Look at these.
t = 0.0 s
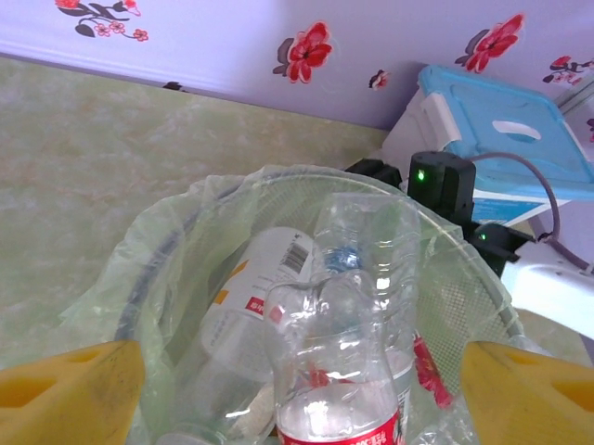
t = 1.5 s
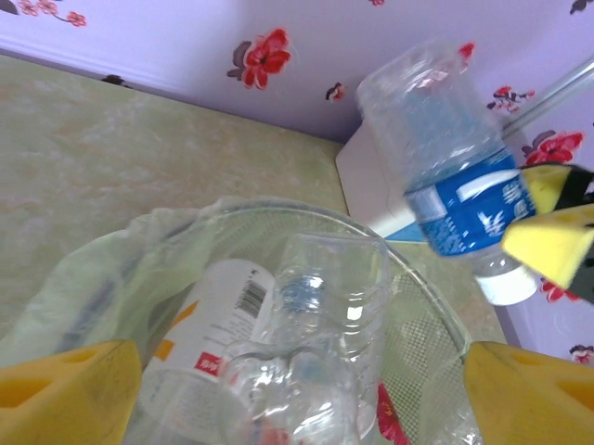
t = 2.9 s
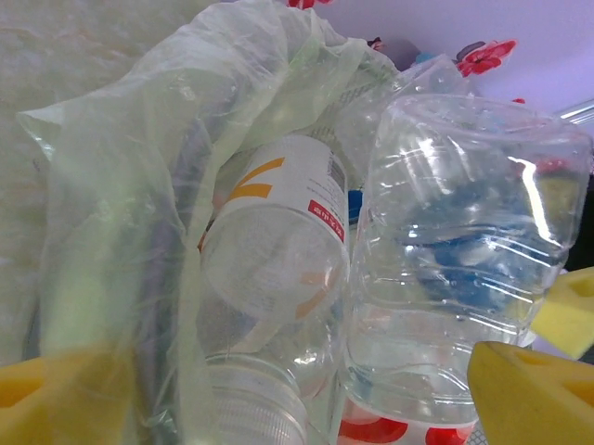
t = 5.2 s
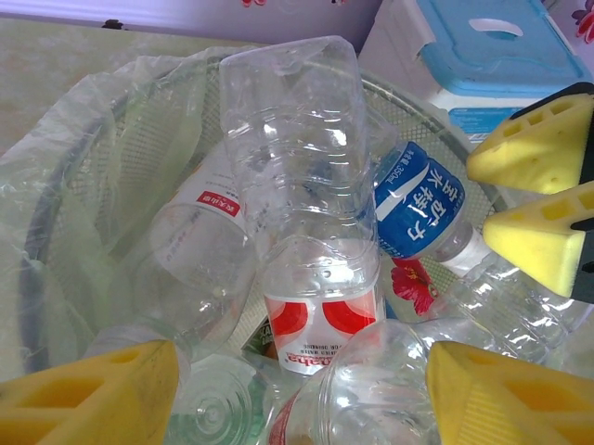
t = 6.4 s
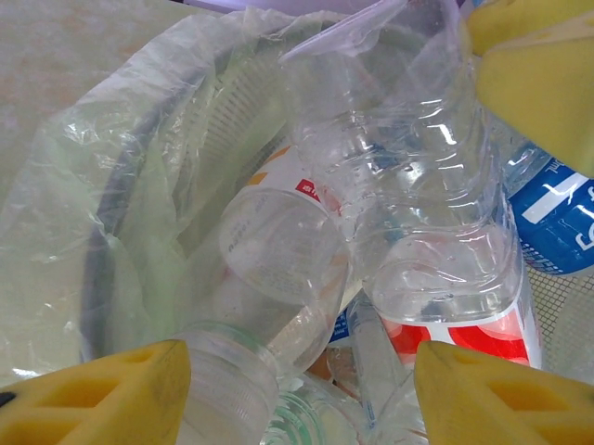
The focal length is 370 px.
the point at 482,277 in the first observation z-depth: 266 mm.
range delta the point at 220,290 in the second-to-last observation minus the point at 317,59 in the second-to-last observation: 30 mm.
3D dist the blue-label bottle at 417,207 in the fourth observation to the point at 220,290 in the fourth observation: 115 mm.
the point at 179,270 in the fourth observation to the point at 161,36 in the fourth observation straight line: 525 mm.
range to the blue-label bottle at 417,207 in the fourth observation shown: 202 mm.
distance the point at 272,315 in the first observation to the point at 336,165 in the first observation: 519 mm.
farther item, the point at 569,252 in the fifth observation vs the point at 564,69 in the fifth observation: The point at 569,252 in the fifth observation.
